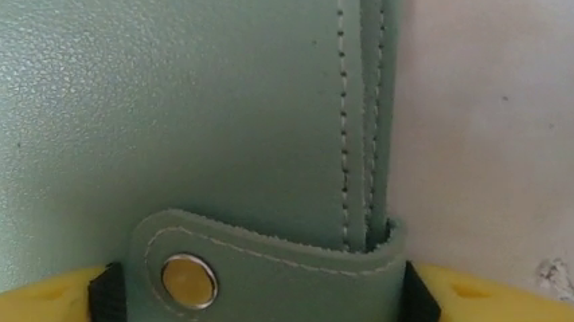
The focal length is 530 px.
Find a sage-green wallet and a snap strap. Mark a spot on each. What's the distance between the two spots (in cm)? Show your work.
Sage-green wallet: pixel (143, 99), depth ~ 7.9 cm
Snap strap: pixel (311, 307), depth ~ 8.0 cm
Offset in the image plane ~ 4.0 cm
Depth offset = 8.0 - 7.9 = 0.1 cm
Total distance = sqrt(offset in the image plane**2 + depth offset**2) = sqrt(4.0**2 + 0.1**2) = 4.0 cm
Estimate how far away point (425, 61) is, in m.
0.09
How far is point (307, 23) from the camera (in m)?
0.07
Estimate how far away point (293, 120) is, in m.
0.08
